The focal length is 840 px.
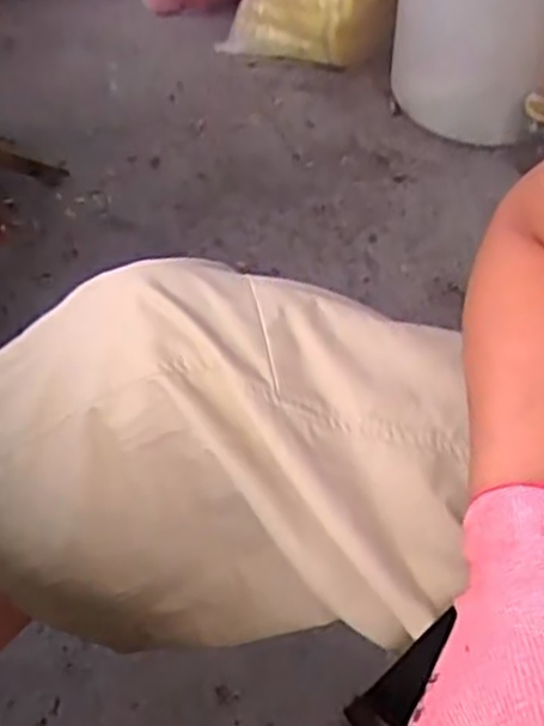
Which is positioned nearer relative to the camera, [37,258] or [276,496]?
[276,496]

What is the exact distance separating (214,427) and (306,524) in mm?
82

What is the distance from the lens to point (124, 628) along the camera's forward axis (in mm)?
629

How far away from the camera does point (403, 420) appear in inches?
19.30

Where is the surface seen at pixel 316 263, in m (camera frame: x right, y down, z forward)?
(0.066, -0.148, 1.253)

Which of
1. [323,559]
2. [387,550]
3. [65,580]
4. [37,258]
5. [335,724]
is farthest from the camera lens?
[37,258]

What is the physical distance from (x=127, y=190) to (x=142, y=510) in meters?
0.83

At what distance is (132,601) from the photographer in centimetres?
61.0

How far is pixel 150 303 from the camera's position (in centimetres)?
50.9

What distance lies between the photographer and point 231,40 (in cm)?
149.1

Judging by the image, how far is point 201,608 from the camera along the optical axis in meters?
0.63

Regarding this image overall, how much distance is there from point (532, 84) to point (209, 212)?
0.54m

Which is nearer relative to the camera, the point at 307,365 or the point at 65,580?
the point at 307,365

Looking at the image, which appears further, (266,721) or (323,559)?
(266,721)

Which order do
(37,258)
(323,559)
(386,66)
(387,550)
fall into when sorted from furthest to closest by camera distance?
(386,66)
(37,258)
(323,559)
(387,550)

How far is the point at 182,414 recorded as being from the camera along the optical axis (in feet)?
1.64

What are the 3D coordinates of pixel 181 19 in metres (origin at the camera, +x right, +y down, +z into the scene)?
(-0.160, -0.603, 1.487)

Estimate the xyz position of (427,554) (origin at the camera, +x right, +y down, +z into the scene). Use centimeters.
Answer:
(8.6, 10.5, 45.8)

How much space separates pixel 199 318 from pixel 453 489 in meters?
0.18

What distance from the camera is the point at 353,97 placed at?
150.7 cm

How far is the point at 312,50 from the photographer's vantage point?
144.0 cm

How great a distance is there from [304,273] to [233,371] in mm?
776

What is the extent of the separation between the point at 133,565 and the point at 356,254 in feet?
2.56
